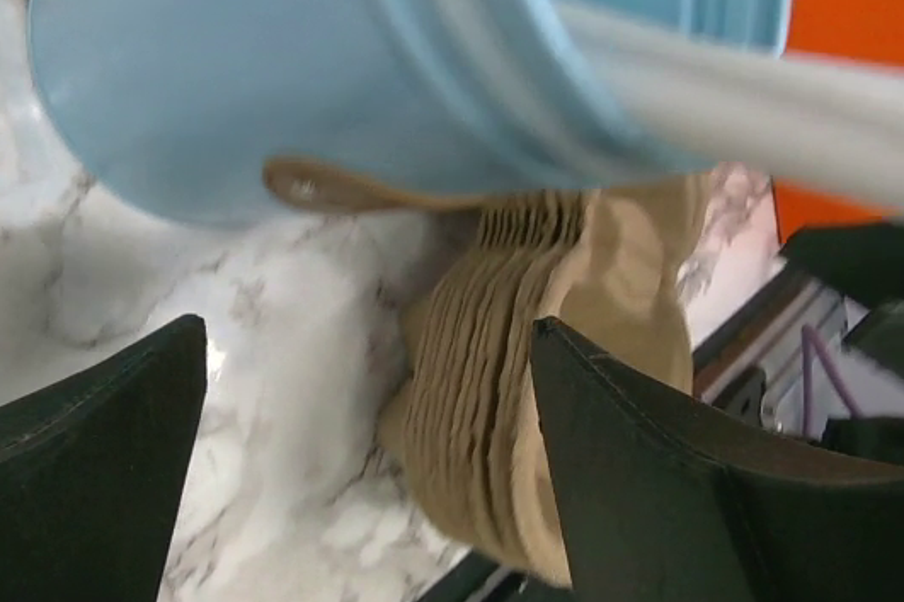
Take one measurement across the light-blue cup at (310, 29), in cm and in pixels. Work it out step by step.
Actual size ≈ 18.3 cm
Edges: (29, 29), (783, 29)
Size in pixels = 783 - 29 = 754 px
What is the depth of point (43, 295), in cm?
18.2
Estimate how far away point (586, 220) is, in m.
0.21
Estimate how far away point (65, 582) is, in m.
0.09
